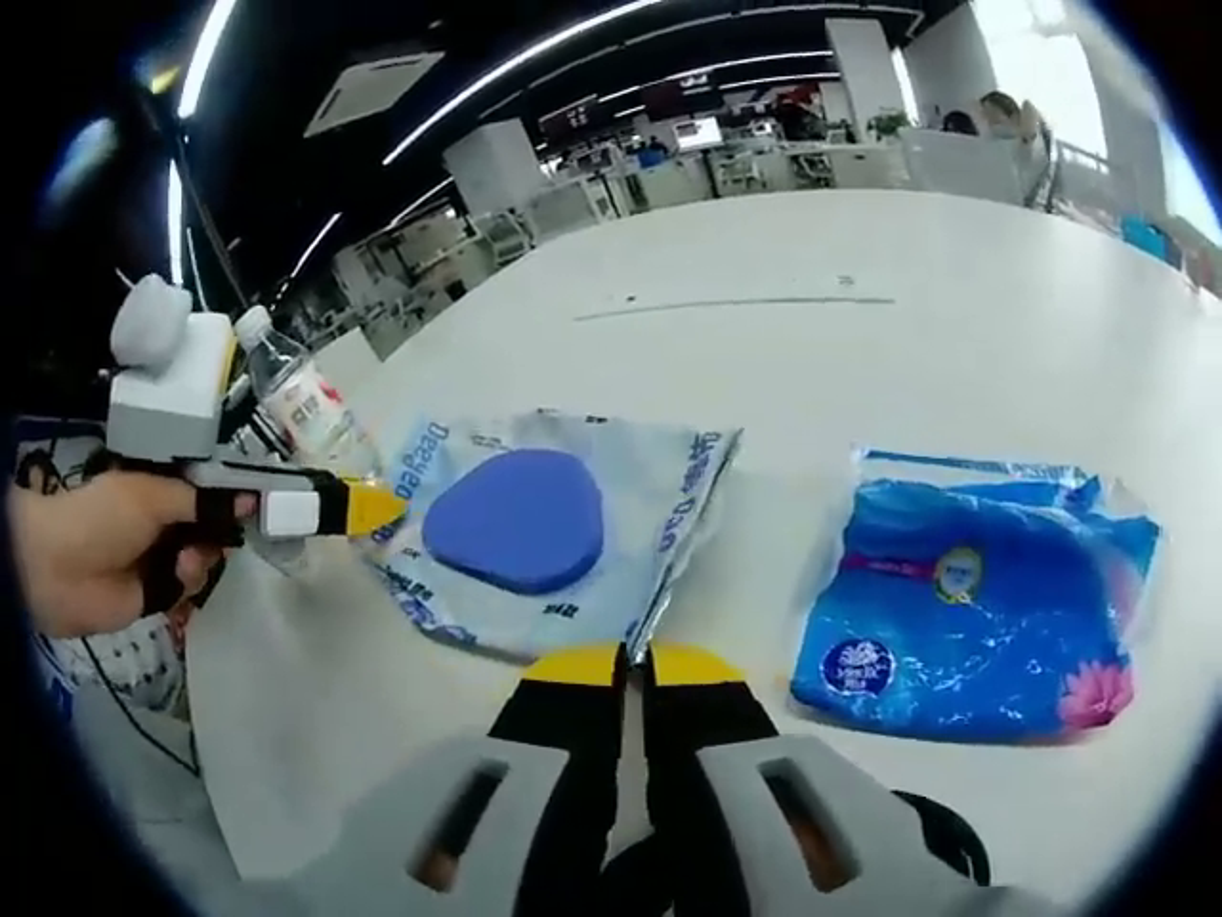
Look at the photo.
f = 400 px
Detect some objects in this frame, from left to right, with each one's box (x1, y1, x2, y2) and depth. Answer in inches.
- clear plastic bottle: [235, 306, 382, 478], 8.8 in
- computer monitor: [674, 117, 724, 151], 88.5 in

